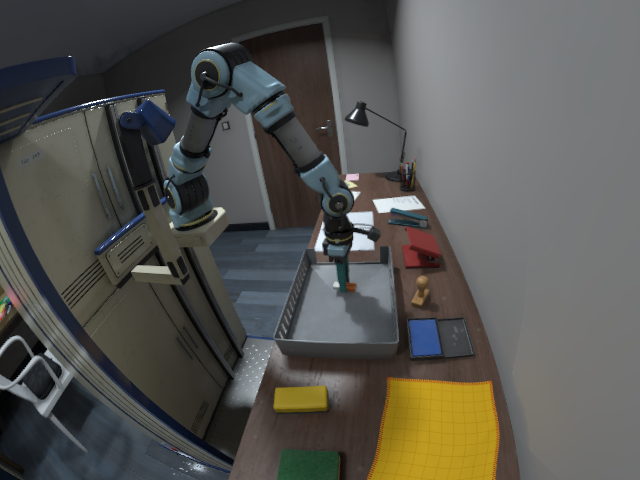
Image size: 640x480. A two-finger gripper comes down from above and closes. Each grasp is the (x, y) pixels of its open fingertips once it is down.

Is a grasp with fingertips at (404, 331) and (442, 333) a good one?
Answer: Yes

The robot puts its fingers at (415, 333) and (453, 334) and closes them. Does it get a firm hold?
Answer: No

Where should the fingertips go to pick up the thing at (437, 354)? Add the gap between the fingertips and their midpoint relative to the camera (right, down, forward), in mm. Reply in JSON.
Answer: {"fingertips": [[405, 340], [443, 337]], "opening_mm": 89, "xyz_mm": [232, 219, 526]}

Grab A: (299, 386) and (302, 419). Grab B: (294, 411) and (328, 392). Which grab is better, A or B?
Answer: A

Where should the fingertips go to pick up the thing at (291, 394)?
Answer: [[303, 384], [306, 421]]

